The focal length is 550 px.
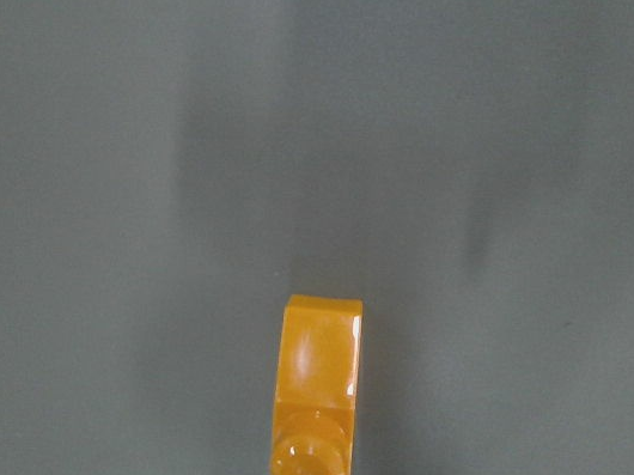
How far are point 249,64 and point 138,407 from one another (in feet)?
0.532

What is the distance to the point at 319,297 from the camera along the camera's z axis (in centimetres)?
23.9

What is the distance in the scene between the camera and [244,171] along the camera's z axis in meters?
0.232

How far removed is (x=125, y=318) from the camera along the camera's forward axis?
0.815 ft

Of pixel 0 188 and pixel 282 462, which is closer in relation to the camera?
pixel 282 462

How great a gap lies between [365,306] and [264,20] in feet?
0.414

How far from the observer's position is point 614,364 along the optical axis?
23.5cm

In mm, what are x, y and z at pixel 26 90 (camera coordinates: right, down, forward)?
(-125, -63, 233)

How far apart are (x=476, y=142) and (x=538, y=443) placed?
13.2 centimetres

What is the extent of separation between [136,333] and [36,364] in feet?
0.171

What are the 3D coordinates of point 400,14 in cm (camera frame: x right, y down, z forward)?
(3.3, -8.8, 21.6)

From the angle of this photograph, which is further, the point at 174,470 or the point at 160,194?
the point at 174,470

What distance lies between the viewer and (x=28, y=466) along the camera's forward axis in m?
0.266

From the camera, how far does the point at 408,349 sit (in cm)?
24.1

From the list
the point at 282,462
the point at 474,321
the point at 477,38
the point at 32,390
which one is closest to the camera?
the point at 282,462

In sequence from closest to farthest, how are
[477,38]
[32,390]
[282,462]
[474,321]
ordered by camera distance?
[282,462], [477,38], [474,321], [32,390]

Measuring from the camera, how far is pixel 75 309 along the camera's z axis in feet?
0.818

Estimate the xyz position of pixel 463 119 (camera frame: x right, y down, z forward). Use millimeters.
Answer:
(59, -48, 222)

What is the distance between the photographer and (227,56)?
224 millimetres

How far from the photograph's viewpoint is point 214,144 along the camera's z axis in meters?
0.231

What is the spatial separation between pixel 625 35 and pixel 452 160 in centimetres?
7.9

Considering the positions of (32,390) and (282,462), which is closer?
(282,462)

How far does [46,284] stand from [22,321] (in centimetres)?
2.2
